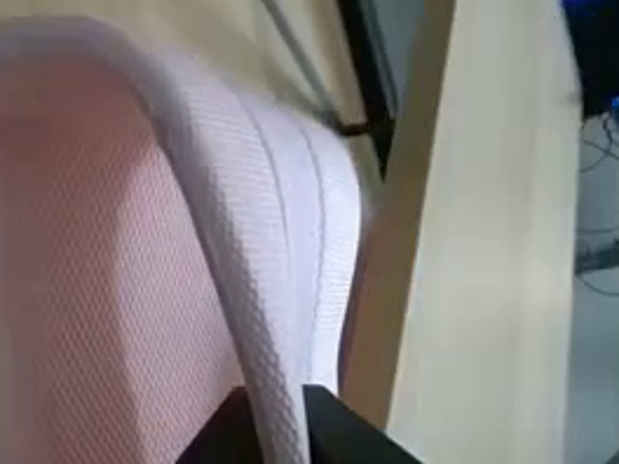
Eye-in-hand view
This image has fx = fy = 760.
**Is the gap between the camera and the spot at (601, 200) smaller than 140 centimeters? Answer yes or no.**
No

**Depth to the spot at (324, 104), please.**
52.3 centimeters

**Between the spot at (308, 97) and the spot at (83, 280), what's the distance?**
39.7 centimeters

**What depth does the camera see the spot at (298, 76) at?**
50.7 centimeters

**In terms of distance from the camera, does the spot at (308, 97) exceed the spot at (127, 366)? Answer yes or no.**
Yes

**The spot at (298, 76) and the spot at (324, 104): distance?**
2.8 centimeters

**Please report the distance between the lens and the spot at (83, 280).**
12.8 centimeters

